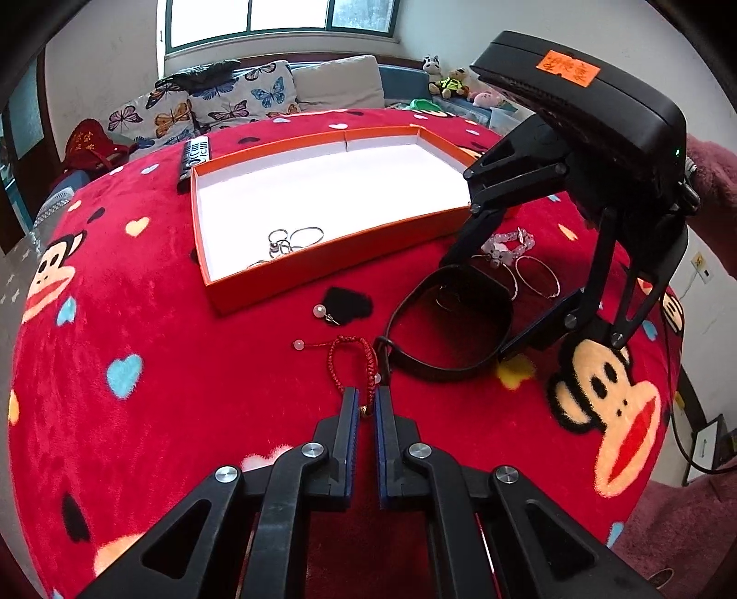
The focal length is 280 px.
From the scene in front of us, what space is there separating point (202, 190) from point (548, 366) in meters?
0.352

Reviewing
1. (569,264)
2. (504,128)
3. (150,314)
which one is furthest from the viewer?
(504,128)

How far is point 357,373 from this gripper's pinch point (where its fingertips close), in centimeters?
2.0

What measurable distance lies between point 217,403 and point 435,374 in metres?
0.117

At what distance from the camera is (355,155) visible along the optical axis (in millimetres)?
299

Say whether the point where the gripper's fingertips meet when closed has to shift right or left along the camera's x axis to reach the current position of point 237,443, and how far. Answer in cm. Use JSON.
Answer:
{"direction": "left", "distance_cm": 6.3}

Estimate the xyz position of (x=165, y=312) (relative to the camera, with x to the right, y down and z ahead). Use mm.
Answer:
(-137, -6, 155)

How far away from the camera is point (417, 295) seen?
0.178 meters

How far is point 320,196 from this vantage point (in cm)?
24.0

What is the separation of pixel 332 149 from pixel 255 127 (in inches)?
7.74

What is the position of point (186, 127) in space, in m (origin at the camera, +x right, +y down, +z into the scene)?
(-0.978, -1.034, 1.010)

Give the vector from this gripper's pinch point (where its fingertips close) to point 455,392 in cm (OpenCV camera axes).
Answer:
(4.8, 0.5, 1.7)

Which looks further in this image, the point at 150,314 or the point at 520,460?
the point at 150,314

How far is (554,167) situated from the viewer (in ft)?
0.379

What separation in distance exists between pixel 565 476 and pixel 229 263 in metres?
0.265

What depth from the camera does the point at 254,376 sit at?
0.140 meters

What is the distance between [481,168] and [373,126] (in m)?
0.336

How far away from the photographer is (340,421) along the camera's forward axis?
96 mm

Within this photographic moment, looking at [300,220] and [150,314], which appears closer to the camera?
[150,314]

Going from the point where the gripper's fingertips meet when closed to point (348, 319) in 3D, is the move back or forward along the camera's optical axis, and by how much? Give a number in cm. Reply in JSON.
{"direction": "forward", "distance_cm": 3.9}

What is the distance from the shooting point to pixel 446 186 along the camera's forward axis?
0.914 feet

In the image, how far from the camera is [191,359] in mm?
139

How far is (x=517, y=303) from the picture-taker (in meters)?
0.193

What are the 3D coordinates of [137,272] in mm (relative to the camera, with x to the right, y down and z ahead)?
(-187, -39, 170)

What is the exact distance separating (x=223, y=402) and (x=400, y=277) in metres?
0.137

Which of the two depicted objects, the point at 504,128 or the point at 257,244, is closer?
the point at 257,244

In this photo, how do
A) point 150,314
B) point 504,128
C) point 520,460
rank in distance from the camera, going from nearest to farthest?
point 520,460
point 150,314
point 504,128
